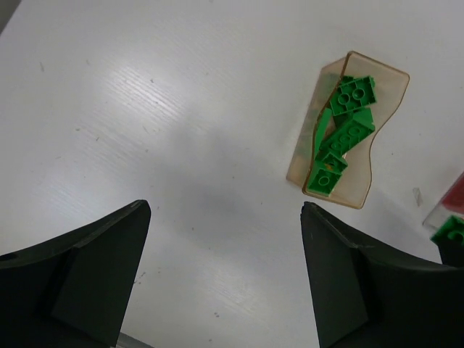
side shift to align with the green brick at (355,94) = right 14.7 centimetres
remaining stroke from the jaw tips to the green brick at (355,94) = 20.1 centimetres
